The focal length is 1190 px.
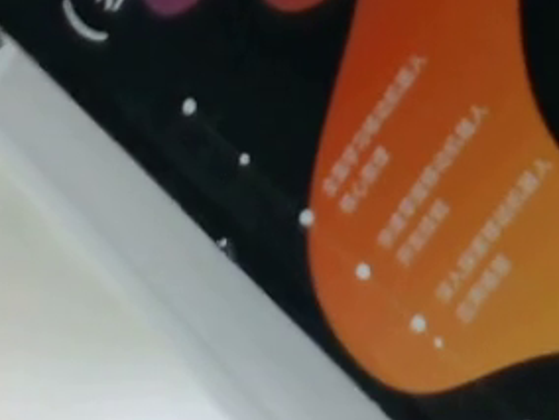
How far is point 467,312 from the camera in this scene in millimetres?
228

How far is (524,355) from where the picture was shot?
222 mm

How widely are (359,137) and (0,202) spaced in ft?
0.463

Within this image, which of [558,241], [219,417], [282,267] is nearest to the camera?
[558,241]

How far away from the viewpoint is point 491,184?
0.733ft

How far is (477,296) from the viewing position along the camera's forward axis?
0.227 metres

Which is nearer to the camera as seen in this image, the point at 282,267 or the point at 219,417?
the point at 282,267

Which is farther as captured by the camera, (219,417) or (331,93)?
(219,417)

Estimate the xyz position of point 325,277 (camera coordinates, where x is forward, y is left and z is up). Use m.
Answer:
(0.246, -0.010, -0.014)

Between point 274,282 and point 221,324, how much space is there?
2.4 cm

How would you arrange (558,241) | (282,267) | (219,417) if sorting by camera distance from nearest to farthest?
1. (558,241)
2. (282,267)
3. (219,417)

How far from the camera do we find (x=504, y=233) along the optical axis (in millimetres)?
223

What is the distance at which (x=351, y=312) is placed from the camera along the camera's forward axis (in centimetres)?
24.3

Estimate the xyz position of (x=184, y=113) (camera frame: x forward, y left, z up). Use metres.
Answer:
(0.265, 0.021, 0.021)

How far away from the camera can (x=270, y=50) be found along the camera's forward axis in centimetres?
25.0

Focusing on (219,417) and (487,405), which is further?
(219,417)

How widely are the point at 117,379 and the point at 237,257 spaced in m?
0.081

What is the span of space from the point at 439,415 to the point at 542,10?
0.264 feet

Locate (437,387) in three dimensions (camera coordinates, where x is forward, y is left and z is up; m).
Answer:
(0.233, -0.031, -0.035)

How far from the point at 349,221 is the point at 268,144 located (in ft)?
0.083

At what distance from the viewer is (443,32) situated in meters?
0.227

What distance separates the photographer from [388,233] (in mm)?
237
